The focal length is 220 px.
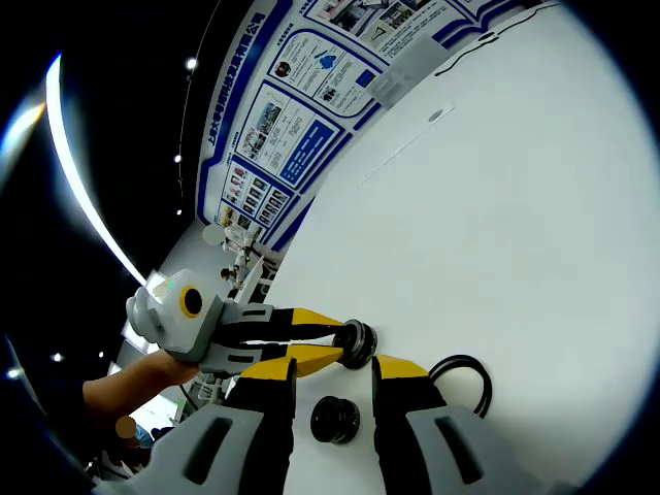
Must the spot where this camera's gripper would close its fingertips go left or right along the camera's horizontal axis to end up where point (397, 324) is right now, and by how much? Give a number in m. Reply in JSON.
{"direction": "right", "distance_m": 0.047}

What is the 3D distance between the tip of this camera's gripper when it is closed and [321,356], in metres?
0.040

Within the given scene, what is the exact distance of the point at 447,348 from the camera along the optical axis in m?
0.114

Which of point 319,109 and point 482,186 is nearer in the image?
point 482,186

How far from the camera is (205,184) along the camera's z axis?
3165mm

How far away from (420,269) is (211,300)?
191mm

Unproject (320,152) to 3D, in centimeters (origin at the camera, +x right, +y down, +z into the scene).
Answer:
(-16.3, -119.8, 233.1)

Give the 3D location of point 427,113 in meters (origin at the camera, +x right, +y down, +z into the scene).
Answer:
(0.204, -0.310, 0.373)

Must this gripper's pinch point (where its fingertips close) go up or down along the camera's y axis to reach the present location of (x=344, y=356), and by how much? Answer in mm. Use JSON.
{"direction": "down", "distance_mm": 22}

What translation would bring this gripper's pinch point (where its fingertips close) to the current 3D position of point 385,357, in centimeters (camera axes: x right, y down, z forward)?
(2.2, -1.0, -2.4)

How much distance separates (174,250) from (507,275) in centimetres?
493.7

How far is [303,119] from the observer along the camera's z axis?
6.603 feet

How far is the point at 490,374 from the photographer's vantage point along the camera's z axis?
79 millimetres

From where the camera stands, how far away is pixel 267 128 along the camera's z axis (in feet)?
7.133

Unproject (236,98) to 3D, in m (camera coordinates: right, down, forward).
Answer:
(-1.135, -1.827, 1.867)

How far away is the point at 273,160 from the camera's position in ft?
8.375

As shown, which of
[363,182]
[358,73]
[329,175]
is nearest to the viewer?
[363,182]

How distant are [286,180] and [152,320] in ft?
9.589

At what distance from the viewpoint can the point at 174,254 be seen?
3633 mm

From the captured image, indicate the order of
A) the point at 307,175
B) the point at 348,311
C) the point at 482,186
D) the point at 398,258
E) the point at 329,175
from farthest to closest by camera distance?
1. the point at 307,175
2. the point at 329,175
3. the point at 348,311
4. the point at 398,258
5. the point at 482,186

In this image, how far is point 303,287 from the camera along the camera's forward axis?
429 millimetres

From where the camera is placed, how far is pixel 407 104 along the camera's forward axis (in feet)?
1.924

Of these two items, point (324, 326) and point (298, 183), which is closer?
point (324, 326)

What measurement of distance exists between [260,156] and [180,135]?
1.357 metres

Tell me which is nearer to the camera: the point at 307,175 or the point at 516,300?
the point at 516,300

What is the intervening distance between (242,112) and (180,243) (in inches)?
122.89

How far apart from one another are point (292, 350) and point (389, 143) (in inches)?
20.17
